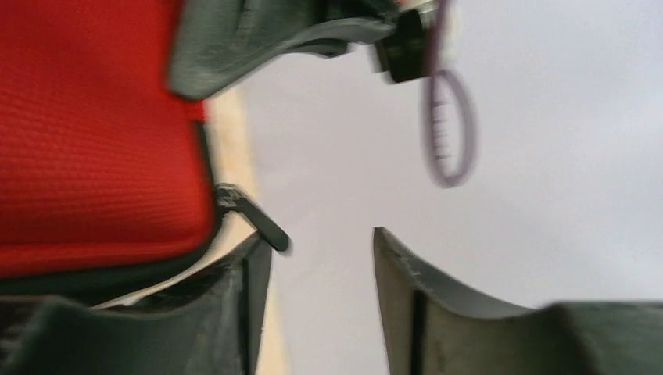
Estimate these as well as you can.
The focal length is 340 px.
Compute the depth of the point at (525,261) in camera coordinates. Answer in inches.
17.3 in
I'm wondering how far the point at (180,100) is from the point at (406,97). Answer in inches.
15.4 in
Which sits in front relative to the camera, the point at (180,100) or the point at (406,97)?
the point at (180,100)
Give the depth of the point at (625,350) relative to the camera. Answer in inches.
1.2 in
